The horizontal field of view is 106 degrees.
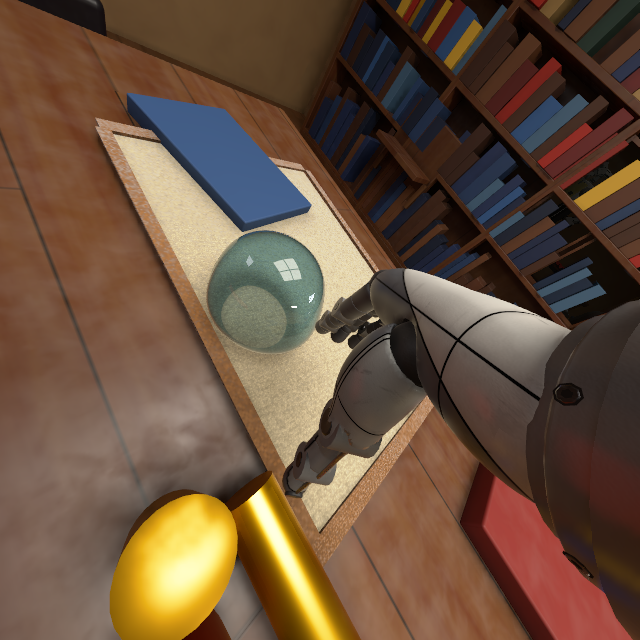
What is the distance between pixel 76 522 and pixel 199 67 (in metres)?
3.276

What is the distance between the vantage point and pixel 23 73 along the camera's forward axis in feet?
0.997

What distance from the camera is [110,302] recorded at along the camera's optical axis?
0.767 ft

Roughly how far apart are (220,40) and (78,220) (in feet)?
9.928

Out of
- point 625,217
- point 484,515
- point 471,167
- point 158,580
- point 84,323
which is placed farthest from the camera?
point 471,167

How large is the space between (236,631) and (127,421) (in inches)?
7.01

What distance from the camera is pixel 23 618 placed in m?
0.136

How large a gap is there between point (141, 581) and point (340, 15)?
3.904 metres

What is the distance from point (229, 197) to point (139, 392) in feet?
0.944

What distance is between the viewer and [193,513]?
140 millimetres

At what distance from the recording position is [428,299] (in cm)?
8.3

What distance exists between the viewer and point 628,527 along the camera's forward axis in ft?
0.100

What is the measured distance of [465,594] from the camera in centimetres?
28.3

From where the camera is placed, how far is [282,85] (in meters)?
2.635

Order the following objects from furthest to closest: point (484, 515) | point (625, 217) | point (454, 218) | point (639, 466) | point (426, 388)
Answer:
1. point (454, 218)
2. point (625, 217)
3. point (484, 515)
4. point (426, 388)
5. point (639, 466)

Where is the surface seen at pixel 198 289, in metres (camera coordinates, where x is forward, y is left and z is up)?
(0.279, 0.143, 0.036)

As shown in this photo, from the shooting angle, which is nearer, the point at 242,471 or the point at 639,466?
the point at 639,466

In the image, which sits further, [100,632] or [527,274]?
[527,274]

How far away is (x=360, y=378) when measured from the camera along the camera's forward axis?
89 mm

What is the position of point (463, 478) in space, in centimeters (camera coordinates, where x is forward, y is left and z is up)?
(37.2, -22.5, -24.9)

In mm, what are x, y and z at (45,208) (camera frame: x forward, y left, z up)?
(243, 282, 114)

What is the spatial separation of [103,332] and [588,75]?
2.464 metres
